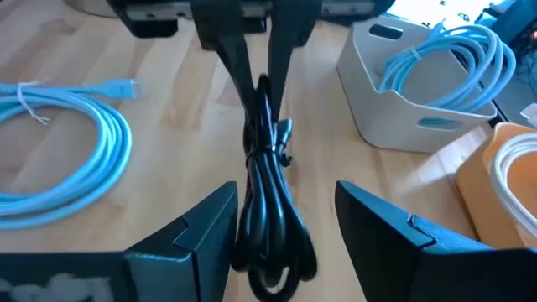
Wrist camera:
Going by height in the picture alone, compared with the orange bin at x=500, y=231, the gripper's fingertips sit higher.
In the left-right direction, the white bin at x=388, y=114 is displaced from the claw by 0.124 meters to the right.
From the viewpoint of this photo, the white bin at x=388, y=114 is 0.302 meters away.
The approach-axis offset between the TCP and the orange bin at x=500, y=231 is 0.129 meters.
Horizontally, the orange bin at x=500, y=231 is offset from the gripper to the right.
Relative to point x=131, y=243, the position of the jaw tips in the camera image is higher.
